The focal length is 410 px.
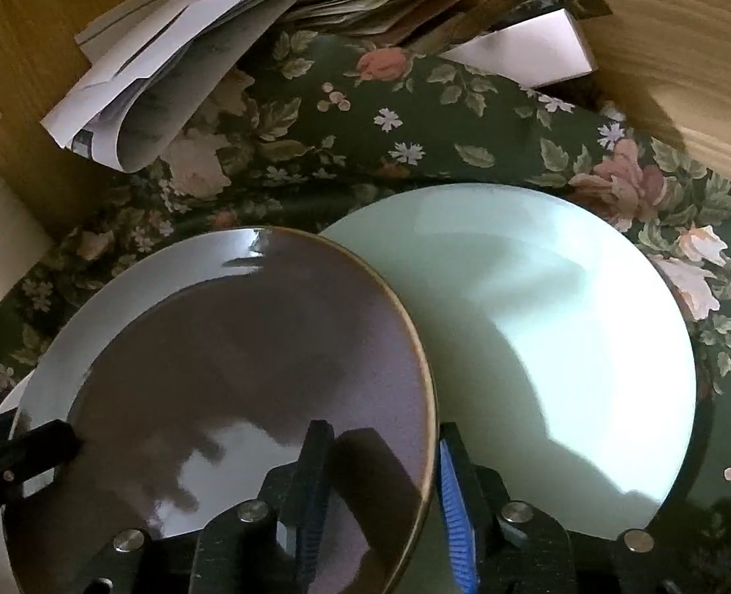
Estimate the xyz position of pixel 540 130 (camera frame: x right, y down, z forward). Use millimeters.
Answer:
(76, -75, 159)

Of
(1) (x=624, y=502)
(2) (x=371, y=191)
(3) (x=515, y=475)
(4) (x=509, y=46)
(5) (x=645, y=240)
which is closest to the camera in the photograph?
(1) (x=624, y=502)

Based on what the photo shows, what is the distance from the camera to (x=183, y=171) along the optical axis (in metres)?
0.226

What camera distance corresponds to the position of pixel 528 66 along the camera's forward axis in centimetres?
15.7

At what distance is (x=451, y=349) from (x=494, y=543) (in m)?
0.102

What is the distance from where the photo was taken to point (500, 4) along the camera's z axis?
0.150 meters

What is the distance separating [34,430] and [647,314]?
0.846 ft

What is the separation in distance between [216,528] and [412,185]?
0.187 metres

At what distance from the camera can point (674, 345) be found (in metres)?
0.121

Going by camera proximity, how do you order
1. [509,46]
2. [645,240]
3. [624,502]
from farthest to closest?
[645,240]
[509,46]
[624,502]

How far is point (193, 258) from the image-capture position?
0.190 m

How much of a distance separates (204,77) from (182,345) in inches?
4.68

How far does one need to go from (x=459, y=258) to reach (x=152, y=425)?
15.7 centimetres

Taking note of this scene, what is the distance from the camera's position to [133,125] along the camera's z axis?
13.5cm

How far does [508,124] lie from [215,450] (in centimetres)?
17.8

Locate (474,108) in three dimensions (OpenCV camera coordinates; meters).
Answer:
(0.045, -0.081, 0.157)

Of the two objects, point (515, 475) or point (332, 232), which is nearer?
point (515, 475)

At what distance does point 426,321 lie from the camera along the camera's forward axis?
0.174 metres

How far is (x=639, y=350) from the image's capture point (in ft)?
0.434

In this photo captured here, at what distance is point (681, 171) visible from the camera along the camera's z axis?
15.7 centimetres

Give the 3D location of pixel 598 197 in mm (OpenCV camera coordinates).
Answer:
(115, -52, 177)

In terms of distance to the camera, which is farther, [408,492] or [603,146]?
[603,146]

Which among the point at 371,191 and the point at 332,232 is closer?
the point at 332,232
